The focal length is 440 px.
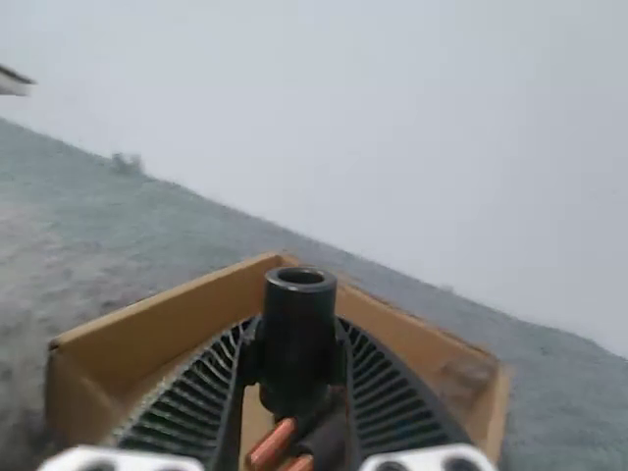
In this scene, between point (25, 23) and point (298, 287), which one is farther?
point (25, 23)

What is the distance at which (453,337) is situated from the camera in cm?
25.4

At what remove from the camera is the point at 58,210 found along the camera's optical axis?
0.353 metres

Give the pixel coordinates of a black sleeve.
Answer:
[299,305]

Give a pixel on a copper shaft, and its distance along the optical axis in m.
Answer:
[270, 446], 0.187 m

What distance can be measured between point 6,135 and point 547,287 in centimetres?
57.7

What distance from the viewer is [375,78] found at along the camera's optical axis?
399 mm

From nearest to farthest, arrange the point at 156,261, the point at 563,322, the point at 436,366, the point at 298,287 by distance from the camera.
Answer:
the point at 298,287, the point at 436,366, the point at 156,261, the point at 563,322

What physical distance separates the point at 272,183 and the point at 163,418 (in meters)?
0.387

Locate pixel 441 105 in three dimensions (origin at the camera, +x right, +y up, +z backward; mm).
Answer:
(103, 115, -390)

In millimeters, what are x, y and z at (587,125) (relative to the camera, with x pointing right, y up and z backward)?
(214, 91, -362)

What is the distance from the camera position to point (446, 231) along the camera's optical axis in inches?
16.52

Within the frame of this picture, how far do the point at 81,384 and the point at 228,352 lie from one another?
0.090 m

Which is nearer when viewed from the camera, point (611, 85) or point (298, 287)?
point (298, 287)

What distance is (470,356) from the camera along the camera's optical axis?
0.246 m

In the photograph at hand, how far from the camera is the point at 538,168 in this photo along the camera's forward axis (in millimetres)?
382

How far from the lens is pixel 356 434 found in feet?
0.263

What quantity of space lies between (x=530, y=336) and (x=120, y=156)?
0.463 m

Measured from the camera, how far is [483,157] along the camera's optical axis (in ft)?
1.287
